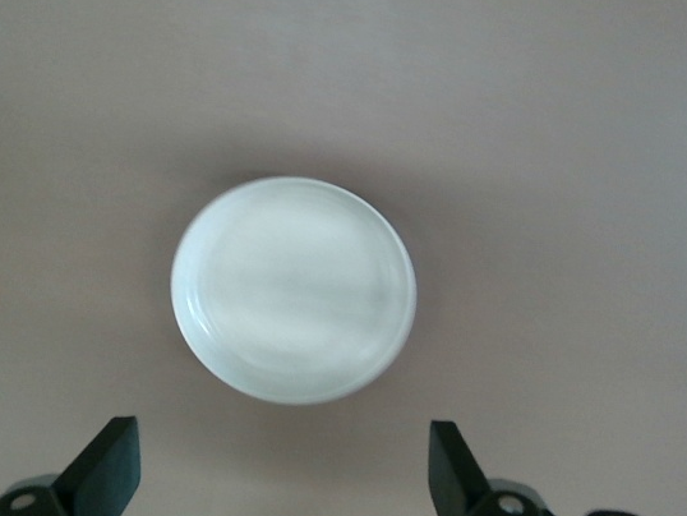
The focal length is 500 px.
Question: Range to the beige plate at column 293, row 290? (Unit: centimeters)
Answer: It's about 42.5 centimeters away.

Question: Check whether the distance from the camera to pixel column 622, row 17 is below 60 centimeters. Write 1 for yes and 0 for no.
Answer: 1

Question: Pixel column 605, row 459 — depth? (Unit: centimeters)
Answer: It's about 48.2 centimeters away.

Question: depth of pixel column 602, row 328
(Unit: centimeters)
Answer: I'd say 44.3 centimeters.

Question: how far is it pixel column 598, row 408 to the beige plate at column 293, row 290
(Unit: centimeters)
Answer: Around 30.3 centimeters, point to point.

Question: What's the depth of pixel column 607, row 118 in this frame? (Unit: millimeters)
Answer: Maybe 389 millimeters.

